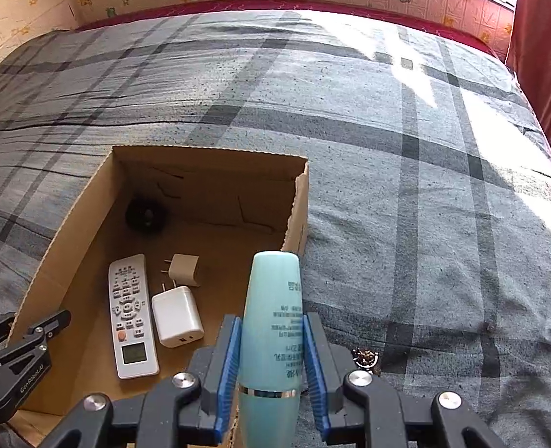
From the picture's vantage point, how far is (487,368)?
0.23 metres

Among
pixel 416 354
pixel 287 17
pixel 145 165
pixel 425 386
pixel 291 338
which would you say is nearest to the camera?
pixel 291 338

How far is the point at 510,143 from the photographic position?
0.43 metres

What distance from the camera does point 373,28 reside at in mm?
659

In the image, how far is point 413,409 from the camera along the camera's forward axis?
0.215 ft

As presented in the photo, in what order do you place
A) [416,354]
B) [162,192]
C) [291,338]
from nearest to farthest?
[291,338], [416,354], [162,192]

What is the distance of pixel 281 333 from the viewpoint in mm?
106

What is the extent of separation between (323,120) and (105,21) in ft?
4.92

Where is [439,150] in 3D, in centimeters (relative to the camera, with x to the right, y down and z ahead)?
(25.9, -12.1, 41.9)

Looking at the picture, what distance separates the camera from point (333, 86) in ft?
1.71

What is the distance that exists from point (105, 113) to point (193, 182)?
1.320 feet

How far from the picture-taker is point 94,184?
0.27m

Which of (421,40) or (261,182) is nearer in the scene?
(261,182)

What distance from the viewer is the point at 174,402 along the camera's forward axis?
0.06 metres

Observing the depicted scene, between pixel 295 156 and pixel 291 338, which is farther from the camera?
pixel 295 156

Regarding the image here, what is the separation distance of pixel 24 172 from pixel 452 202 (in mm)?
766

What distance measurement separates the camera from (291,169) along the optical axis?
0.26m

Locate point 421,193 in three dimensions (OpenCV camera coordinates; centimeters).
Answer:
(19.8, -4.4, 37.3)

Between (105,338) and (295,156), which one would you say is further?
(105,338)

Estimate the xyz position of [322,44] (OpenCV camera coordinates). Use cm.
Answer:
(11.2, -42.5, 61.4)

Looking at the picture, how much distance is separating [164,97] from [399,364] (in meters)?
0.59

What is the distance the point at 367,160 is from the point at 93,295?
0.39 meters

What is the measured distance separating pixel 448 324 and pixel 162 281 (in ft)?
1.04
